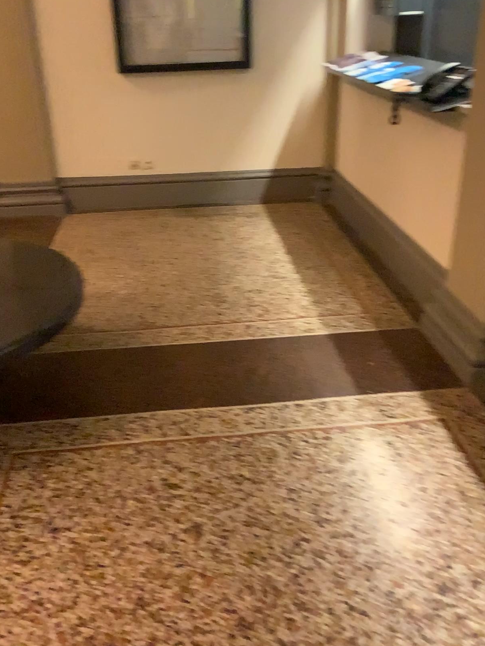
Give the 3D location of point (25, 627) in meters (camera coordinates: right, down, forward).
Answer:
(-0.55, 0.77, 1.64)

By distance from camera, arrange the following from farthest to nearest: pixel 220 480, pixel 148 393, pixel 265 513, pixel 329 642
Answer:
pixel 148 393
pixel 220 480
pixel 265 513
pixel 329 642

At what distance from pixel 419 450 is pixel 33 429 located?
1389 millimetres

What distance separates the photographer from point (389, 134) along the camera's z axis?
391 cm

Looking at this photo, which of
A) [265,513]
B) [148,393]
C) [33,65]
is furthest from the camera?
[33,65]

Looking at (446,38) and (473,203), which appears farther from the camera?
(446,38)

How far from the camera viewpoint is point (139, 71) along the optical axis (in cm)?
454

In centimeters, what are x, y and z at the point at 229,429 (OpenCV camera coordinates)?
(-5, 39, 238)

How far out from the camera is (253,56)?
4.55 metres

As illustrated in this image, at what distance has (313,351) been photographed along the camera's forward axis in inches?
113

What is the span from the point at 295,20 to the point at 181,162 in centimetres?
131

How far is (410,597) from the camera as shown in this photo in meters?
1.70

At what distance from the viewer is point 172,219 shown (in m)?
4.64

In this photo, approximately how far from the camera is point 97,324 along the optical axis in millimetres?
3131

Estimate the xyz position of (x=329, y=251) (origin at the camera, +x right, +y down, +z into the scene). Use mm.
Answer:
(542, -446, 4005)

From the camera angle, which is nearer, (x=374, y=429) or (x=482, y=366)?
(x=374, y=429)

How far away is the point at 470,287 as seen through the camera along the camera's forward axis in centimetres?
273

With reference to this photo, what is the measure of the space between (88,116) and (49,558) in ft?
11.9

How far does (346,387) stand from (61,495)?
1.18m

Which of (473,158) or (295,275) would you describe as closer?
(473,158)

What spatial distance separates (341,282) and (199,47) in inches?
85.1

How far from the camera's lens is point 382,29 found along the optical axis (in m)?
4.23

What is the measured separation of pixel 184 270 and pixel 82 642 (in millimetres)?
2411
